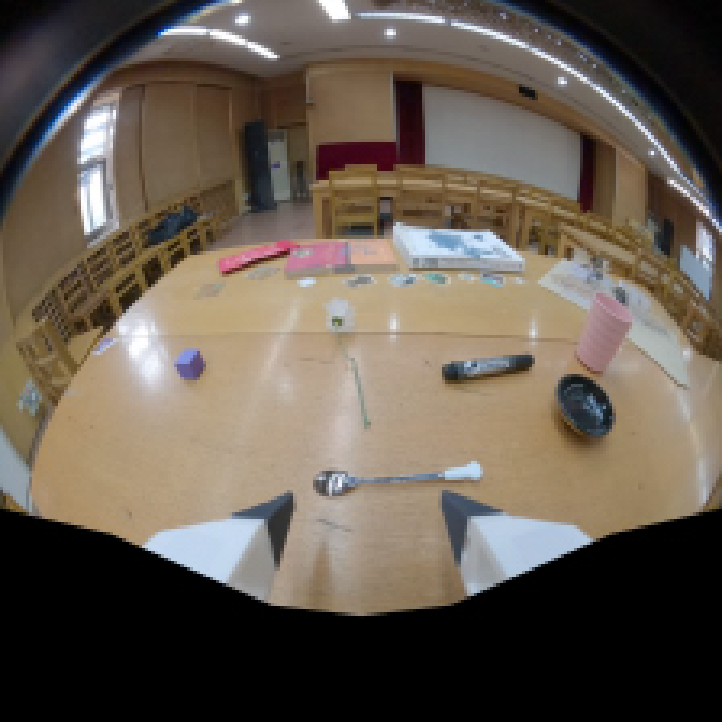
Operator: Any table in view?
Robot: yes
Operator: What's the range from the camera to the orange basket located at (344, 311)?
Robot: The camera can't see the orange basket from here.
